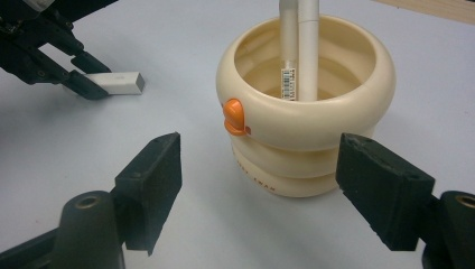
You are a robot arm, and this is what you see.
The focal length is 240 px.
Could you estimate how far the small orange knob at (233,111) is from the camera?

12.7 cm

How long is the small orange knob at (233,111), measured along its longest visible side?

2.0 cm

